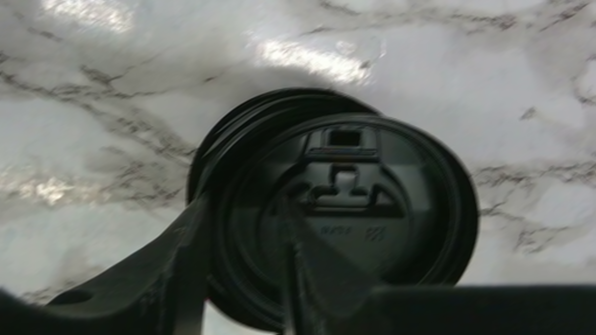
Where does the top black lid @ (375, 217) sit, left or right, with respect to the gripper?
right

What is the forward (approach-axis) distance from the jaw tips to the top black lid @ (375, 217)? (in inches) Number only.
0.6

